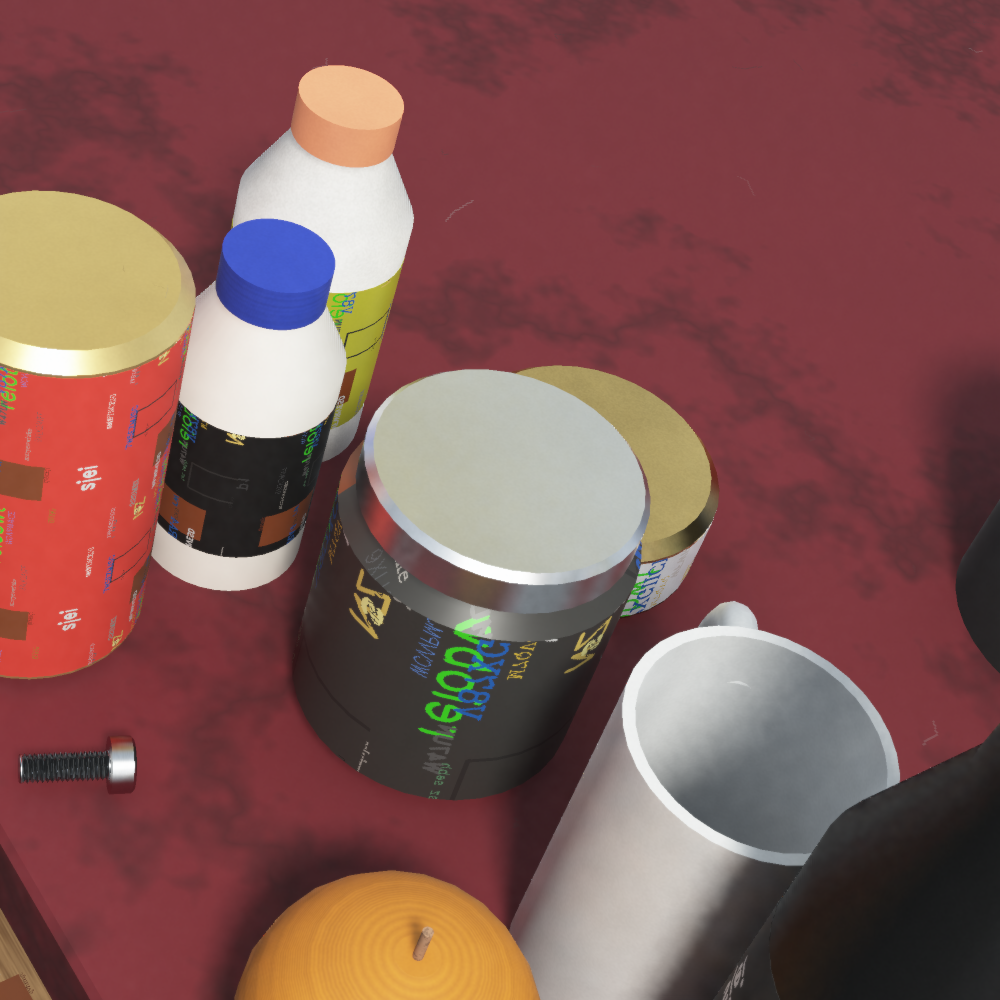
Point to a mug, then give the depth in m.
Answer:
[736, 771], 0.475 m

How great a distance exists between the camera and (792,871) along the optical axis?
40.1cm

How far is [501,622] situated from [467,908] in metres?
0.073

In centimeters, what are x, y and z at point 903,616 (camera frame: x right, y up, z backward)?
(13.3, -3.8, -61.3)

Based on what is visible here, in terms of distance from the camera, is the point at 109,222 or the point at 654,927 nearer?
the point at 654,927

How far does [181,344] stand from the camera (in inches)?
17.62

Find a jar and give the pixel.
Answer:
[468,582]

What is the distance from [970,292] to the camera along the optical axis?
0.752 meters

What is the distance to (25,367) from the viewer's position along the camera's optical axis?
1.389ft

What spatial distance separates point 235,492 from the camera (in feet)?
1.699

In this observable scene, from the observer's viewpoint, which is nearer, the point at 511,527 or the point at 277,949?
the point at 277,949

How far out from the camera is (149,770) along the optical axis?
49.9 centimetres

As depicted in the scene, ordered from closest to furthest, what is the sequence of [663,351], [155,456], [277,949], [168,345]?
1. [277,949]
2. [168,345]
3. [155,456]
4. [663,351]

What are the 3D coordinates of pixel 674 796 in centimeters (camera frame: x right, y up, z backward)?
(4.6, -7.8, -48.8)

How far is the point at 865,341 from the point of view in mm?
712

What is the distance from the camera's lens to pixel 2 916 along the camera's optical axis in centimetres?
138.7

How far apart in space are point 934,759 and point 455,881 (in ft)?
0.540

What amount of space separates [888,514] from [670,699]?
0.217 meters

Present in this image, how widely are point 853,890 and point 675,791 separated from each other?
0.145 meters
